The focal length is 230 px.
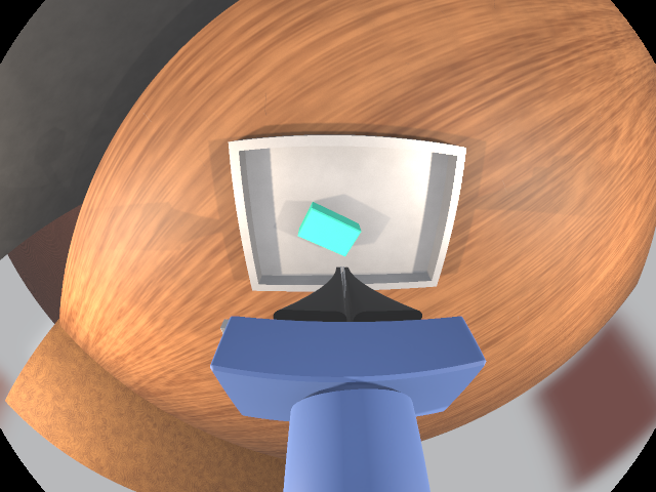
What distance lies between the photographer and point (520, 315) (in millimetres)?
278

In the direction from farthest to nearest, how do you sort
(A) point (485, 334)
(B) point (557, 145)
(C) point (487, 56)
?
(A) point (485, 334)
(B) point (557, 145)
(C) point (487, 56)

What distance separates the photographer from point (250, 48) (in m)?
0.125

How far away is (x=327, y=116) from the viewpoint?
0.156m

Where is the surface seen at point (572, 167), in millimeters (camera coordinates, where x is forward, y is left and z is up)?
(162, -304, 97)

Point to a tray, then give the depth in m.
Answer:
(356, 190), 0.182 m

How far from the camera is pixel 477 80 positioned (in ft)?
0.441

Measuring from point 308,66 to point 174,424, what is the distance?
0.950 meters

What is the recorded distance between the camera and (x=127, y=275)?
0.224 m

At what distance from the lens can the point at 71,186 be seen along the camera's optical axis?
0.404 meters

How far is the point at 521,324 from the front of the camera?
291mm

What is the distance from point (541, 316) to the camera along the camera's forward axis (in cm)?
28.9

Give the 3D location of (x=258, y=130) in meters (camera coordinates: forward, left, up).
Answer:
(0.159, 0.053, 0.089)

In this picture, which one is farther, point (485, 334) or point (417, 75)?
point (485, 334)

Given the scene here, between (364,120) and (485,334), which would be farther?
(485,334)

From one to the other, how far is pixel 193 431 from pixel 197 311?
27.64 inches

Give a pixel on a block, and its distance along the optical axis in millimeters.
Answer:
(329, 230), 179 millimeters

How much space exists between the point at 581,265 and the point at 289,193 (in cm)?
49.8

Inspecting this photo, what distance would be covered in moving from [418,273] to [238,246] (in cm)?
17.8
